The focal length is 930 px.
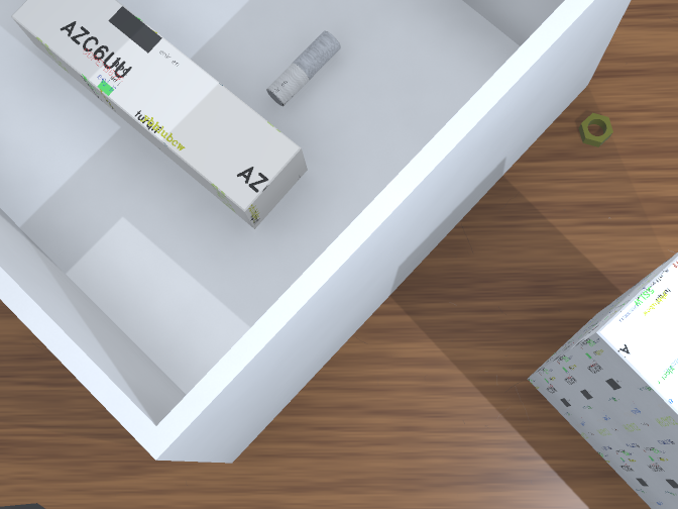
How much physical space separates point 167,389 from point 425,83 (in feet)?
0.768

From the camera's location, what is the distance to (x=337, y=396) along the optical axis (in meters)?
0.517

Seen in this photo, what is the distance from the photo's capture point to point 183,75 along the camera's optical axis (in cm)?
52.1

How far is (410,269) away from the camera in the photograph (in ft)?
1.696

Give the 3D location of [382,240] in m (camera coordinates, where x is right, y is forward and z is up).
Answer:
(0.018, 0.391, 0.006)

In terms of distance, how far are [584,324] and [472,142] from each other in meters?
0.172

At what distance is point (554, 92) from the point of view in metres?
0.470

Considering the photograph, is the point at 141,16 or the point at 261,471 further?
the point at 141,16

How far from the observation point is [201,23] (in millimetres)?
570

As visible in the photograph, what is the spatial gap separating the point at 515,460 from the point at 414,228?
0.510 ft

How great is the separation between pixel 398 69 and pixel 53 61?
0.697 ft

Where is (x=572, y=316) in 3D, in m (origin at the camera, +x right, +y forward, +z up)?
(0.130, 0.520, -0.035)

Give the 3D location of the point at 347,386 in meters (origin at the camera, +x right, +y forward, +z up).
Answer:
(0.005, 0.518, -0.074)

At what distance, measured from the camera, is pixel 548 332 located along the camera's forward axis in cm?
51.9

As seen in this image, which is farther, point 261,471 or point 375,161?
point 375,161

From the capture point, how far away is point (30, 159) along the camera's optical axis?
21.92 inches

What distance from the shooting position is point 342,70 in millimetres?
558

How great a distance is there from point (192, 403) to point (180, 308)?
0.185 metres

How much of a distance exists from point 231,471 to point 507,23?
0.301m

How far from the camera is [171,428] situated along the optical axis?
0.349 meters
